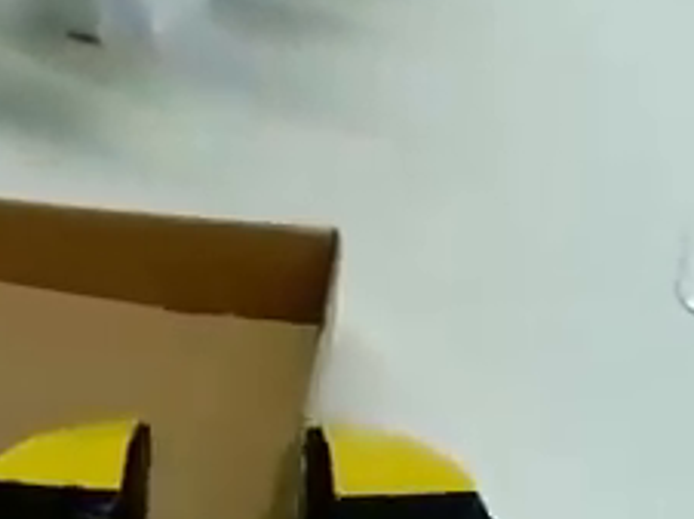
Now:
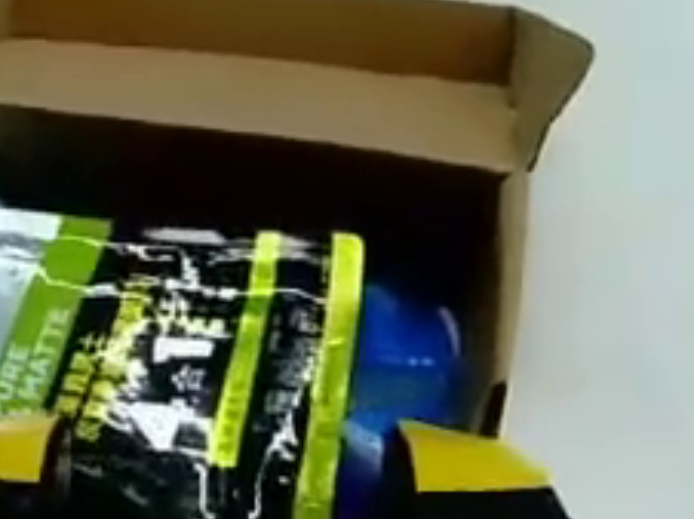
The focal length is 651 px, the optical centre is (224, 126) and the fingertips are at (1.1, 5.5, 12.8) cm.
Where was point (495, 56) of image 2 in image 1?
[308, 287]
